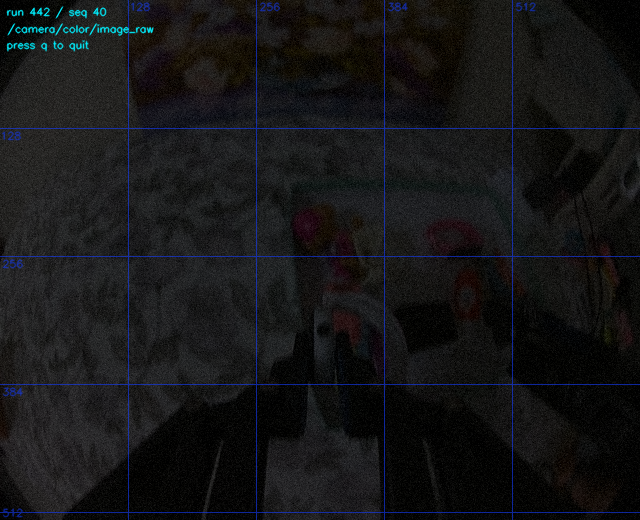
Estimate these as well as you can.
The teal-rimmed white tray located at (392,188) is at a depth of 26.9 centimetres.
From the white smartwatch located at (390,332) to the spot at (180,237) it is 24.0 centimetres.
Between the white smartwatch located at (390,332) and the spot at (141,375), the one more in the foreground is the white smartwatch located at (390,332).
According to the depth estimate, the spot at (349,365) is 8.8 centimetres from the camera.
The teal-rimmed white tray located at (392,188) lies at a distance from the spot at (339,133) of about 15.7 centimetres.
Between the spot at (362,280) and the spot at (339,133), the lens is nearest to the spot at (362,280).
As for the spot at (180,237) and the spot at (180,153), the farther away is the spot at (180,153).
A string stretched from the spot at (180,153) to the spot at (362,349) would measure 37.7 centimetres.
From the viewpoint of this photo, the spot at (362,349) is 18.6 centimetres away.
